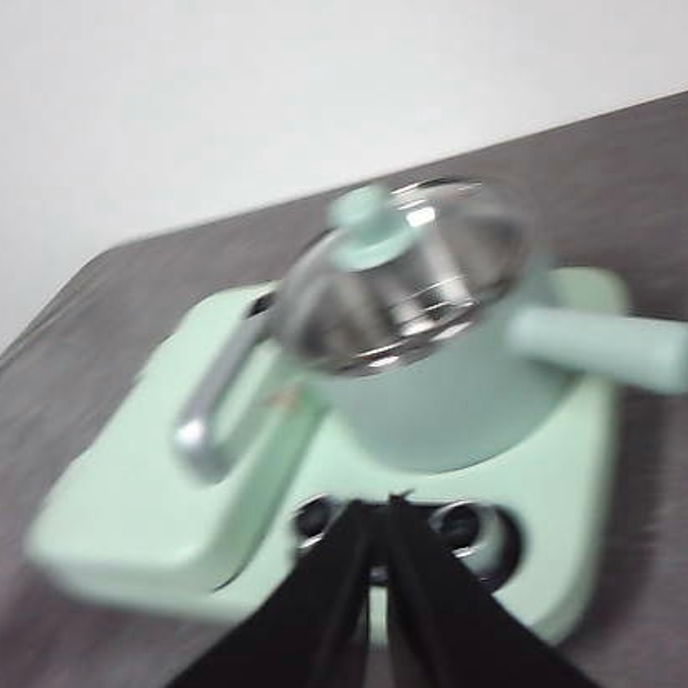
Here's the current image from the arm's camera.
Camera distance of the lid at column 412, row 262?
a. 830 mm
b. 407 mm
b
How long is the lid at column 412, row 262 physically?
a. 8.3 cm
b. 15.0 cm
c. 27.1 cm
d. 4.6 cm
b
